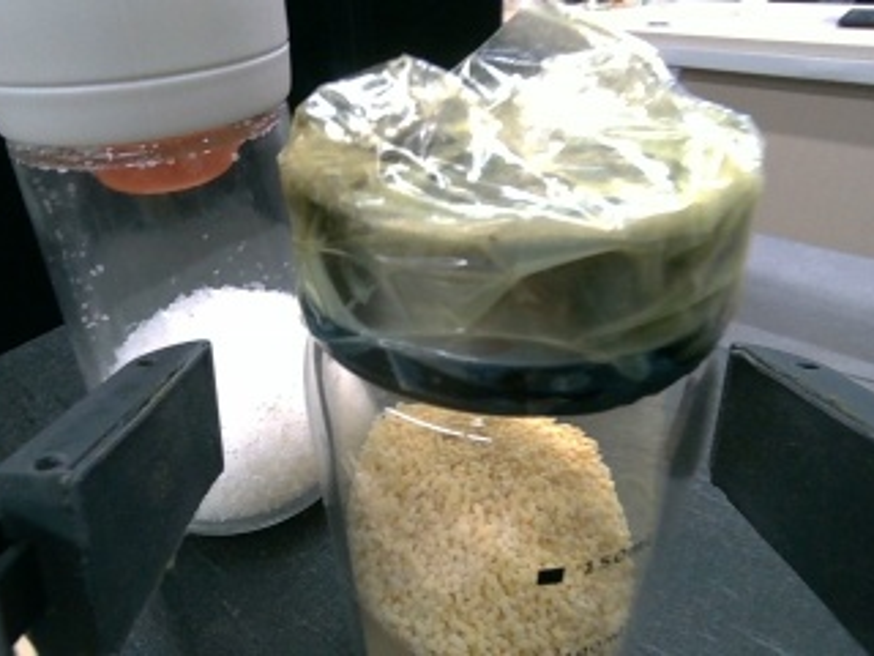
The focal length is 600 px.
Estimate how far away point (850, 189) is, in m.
1.233
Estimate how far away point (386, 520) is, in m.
0.081
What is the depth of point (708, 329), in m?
0.064
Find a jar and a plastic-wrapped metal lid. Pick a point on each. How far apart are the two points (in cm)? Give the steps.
Jar: pixel (132, 102), depth ≈ 9.4 cm
Plastic-wrapped metal lid: pixel (523, 189), depth ≈ 5.4 cm
Difference across the image ≈ 6.0 cm
Depth difference = 9.4 - 5.4 = 4.0 cm
Distance = √(difference across the image² + depth difference²) = √(6.0² + 4.0²) = 7.2 cm
